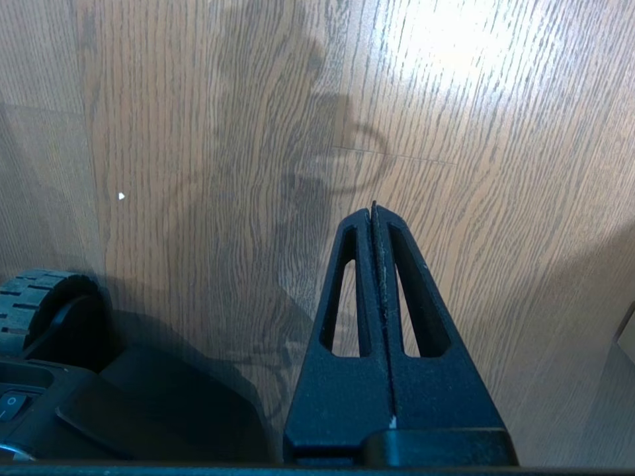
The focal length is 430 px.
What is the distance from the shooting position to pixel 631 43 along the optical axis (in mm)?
359

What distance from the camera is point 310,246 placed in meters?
0.466

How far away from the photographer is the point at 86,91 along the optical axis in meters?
0.424

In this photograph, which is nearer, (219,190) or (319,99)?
(319,99)

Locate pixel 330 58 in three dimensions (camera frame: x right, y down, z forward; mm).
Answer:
(11, -165, 388)

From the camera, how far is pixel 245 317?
512mm

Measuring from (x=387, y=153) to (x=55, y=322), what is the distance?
37.2cm

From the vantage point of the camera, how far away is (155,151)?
0.441 metres

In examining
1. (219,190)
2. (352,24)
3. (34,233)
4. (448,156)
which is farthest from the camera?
(34,233)

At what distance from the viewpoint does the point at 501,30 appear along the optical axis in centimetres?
36.4

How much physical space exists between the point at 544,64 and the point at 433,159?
128 mm

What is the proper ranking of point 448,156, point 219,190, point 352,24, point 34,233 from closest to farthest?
1. point 352,24
2. point 448,156
3. point 219,190
4. point 34,233

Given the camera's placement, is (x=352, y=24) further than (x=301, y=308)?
No

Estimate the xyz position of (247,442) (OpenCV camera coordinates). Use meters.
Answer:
(-0.082, 0.239, 0.495)

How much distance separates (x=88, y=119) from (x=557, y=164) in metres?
0.472

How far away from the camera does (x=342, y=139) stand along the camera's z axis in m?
0.416

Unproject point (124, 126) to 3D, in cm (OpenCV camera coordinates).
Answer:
(-19.5, -11.3, 43.4)

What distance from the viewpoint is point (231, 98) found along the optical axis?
41.1 cm

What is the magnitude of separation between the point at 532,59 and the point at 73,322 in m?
0.521

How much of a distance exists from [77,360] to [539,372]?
1.773 ft

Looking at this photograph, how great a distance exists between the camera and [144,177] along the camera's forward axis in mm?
455

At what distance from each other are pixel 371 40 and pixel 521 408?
48.7 cm
